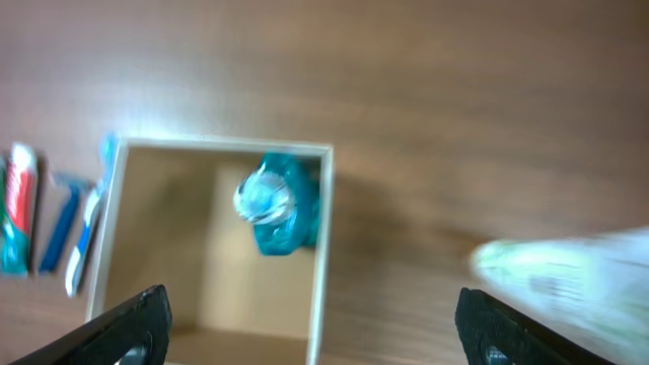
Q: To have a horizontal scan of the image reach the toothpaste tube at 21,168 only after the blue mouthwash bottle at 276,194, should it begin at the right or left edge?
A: Right.
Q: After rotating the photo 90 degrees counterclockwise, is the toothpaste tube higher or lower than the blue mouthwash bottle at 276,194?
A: Lower.
